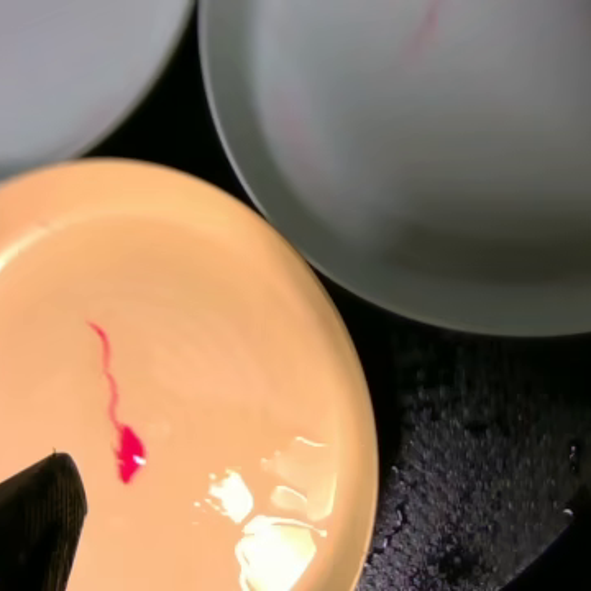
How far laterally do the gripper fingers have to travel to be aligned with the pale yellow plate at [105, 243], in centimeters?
7.8 cm left
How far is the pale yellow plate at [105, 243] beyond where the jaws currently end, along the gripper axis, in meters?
0.103 m
